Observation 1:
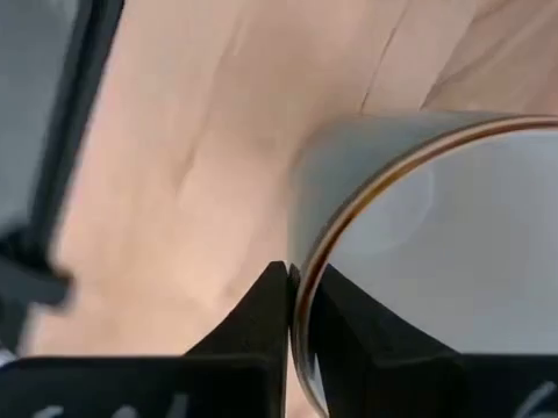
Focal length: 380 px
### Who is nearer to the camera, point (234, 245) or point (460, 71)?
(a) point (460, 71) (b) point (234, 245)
a

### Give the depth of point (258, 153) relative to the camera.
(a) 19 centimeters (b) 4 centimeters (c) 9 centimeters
a

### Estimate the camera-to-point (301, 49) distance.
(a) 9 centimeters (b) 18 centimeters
b

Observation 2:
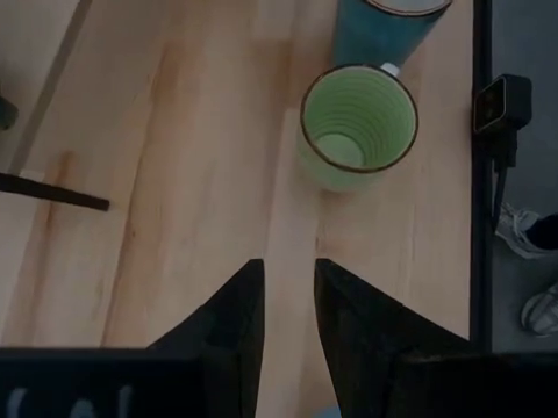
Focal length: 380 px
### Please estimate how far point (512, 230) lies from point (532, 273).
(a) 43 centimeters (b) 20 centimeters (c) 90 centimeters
b

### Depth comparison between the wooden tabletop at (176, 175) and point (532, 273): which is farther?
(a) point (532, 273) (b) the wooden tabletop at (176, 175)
a

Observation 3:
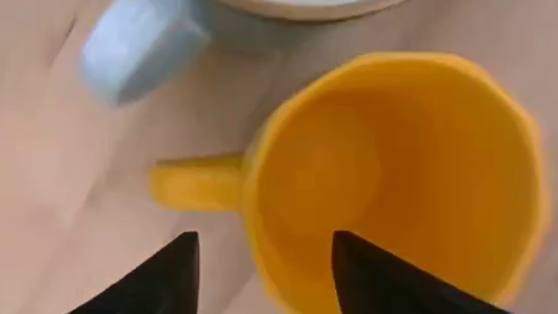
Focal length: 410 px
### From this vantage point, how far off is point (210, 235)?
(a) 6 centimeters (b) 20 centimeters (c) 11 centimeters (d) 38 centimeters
b

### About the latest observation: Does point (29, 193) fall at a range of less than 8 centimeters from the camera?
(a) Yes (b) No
b

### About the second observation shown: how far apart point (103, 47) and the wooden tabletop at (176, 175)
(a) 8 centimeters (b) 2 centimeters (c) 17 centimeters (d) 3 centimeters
c

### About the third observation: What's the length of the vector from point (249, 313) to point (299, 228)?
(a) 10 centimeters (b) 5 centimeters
b

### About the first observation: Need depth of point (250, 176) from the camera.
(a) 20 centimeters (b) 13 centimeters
a

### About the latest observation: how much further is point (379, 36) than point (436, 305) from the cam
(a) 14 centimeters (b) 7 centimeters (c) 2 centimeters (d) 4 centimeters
a

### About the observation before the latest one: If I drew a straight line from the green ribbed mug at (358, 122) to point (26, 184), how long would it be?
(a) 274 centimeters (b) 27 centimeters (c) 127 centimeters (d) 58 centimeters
b

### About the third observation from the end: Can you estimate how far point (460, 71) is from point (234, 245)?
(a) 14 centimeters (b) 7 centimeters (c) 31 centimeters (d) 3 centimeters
a

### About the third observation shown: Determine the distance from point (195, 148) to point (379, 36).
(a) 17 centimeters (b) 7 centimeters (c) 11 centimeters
c

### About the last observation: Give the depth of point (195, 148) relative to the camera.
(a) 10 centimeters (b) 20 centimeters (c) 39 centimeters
b

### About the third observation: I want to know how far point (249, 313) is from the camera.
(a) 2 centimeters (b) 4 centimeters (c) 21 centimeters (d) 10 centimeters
c

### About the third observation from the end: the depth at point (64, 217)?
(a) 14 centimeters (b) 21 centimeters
b

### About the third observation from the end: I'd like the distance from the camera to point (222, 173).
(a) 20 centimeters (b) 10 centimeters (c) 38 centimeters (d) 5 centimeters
a

